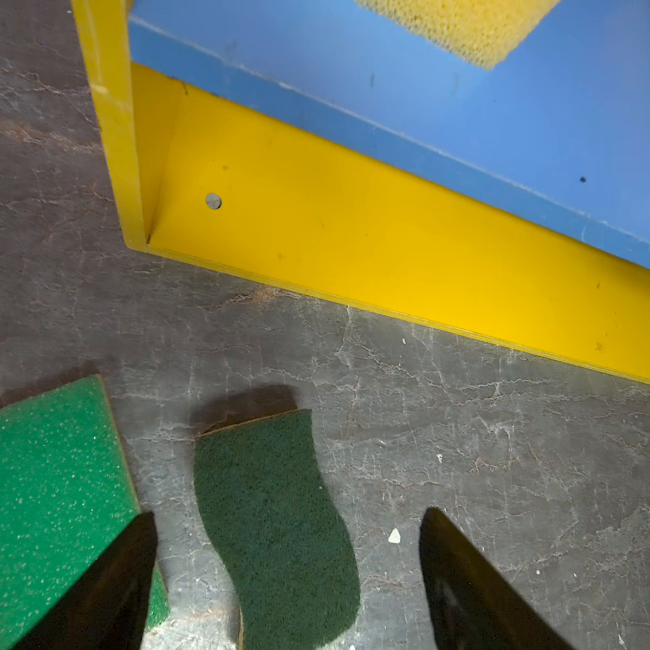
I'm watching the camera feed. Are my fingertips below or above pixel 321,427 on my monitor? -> below
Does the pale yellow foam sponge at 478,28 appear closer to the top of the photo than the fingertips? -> yes
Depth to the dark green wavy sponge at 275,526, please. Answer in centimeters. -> 19.2
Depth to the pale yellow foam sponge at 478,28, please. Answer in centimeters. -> 11.1
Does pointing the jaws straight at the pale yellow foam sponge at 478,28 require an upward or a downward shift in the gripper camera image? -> up
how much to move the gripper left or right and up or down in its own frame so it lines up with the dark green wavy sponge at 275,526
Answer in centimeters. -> 0.7 to the left and 8.9 down
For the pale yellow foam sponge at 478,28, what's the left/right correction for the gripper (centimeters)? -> 5.8 to the right
